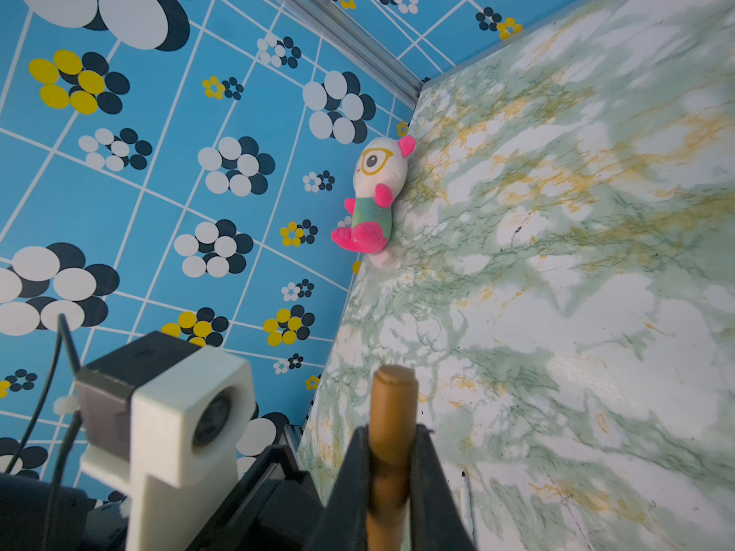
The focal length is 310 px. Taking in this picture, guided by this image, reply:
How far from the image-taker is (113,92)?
1.505 feet

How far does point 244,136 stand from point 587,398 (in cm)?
58.6

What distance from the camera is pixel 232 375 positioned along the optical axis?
113 mm

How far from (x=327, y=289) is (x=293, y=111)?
332 mm

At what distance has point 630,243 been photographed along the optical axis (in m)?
0.23

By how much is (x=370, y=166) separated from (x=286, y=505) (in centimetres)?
45.5

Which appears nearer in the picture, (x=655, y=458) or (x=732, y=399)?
(x=732, y=399)

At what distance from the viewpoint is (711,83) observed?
8.20 inches

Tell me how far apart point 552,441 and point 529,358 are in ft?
0.20

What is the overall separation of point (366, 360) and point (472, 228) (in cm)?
25.0

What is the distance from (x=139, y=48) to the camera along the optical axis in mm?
461

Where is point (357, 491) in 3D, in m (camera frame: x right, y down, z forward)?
(-0.002, 0.045, 0.069)

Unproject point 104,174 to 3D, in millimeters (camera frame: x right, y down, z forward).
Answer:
(-386, -140, 472)

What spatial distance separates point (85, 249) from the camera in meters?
0.48

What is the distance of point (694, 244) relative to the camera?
19.4cm

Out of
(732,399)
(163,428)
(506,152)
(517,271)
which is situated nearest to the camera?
(163,428)

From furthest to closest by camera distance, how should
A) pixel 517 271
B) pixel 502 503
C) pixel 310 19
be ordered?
pixel 310 19, pixel 517 271, pixel 502 503

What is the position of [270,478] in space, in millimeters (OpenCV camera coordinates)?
(-49, 97, 162)

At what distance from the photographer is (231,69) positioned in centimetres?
51.5

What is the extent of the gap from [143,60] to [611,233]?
2.082 ft

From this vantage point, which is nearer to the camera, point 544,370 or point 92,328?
point 544,370

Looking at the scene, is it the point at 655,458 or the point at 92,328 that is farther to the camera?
the point at 92,328

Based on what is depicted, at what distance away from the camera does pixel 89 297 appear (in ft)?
1.62
